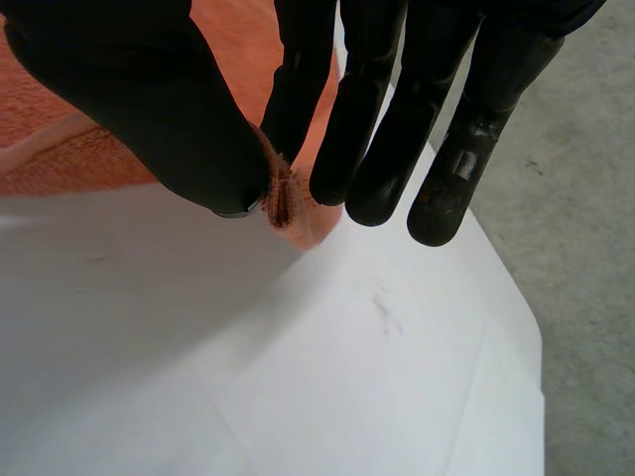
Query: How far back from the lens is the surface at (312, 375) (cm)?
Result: 21.7cm
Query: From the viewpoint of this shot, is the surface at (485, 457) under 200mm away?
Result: No
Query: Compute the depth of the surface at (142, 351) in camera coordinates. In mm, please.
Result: 157mm
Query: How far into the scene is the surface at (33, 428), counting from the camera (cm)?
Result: 12.3cm
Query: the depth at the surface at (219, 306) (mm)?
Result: 193mm
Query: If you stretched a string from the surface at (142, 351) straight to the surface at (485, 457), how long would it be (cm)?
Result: 28.7cm
